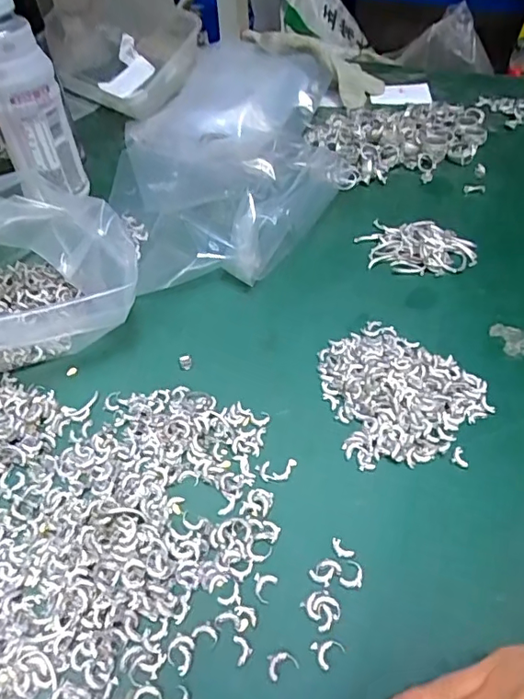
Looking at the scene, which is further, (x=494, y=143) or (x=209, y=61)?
(x=209, y=61)

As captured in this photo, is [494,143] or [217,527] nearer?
[217,527]

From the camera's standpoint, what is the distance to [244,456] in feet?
1.184

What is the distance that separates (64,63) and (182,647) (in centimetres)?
77.0

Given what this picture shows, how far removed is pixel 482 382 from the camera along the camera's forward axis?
15.29 inches

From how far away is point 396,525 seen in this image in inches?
12.78

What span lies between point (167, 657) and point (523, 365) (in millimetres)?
306

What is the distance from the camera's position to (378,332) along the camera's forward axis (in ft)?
1.396

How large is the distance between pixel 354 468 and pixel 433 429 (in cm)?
6.0

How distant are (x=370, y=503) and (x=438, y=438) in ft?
0.220

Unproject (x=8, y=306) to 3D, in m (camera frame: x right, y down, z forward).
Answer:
(-0.205, -0.035, 0.441)

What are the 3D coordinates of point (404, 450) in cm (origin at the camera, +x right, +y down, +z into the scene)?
(9.2, 6.5, 35.4)

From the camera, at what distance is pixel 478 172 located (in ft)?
1.833

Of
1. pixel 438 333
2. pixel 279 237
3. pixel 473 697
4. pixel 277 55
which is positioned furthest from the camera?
pixel 277 55

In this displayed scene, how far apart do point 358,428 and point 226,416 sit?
0.091 m

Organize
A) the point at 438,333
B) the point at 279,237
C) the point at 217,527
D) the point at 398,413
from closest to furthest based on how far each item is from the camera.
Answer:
the point at 217,527, the point at 398,413, the point at 438,333, the point at 279,237

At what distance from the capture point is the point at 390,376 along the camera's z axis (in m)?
0.382

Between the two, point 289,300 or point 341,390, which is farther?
point 289,300

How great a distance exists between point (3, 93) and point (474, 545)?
0.508 meters

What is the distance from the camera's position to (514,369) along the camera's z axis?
399 mm

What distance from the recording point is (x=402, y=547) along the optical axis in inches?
12.45

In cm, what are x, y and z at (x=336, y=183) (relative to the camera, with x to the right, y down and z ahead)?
(7.8, -17.3, 56.7)

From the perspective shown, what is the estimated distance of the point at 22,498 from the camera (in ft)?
1.146
